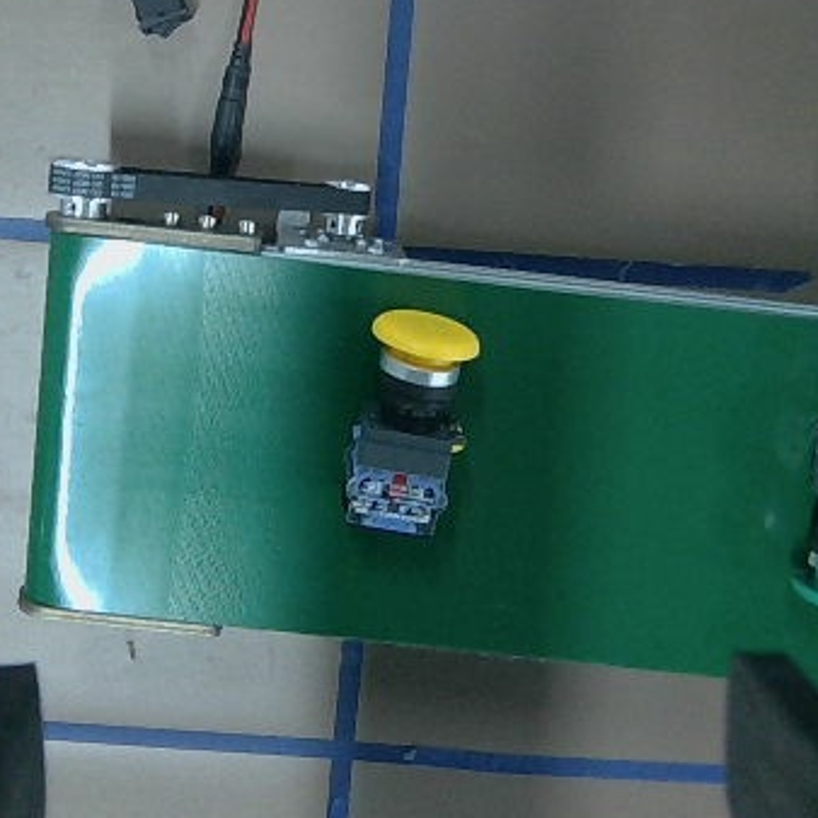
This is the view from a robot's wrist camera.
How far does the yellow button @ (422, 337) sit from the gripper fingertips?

Approx. 25.1 cm

